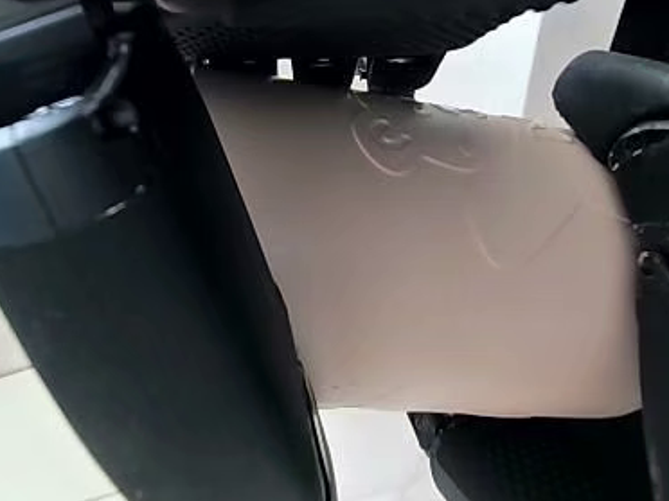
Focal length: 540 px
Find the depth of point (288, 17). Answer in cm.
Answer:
about 6.0 centimeters
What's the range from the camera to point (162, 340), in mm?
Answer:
about 63 millimeters
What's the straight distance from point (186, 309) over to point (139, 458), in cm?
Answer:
about 2.3 centimeters
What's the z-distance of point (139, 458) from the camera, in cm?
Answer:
about 7.0 centimeters
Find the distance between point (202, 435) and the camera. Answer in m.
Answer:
about 0.071 meters
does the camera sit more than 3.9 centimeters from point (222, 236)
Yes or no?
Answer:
yes
